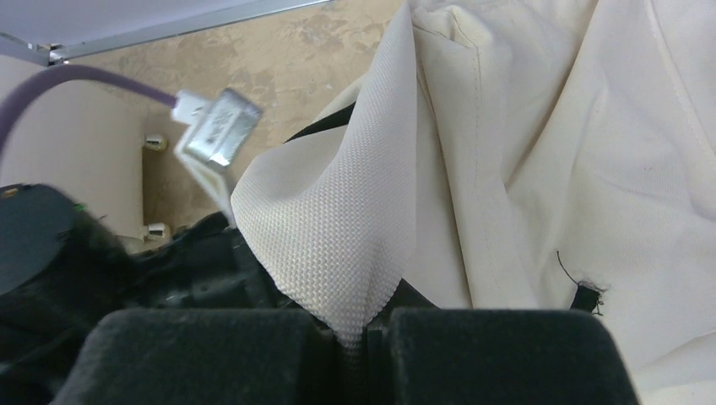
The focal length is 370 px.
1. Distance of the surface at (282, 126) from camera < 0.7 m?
yes
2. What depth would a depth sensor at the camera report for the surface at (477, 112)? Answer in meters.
0.286
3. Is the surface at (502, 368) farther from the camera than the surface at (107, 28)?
no
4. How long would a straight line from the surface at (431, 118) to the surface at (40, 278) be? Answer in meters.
0.258
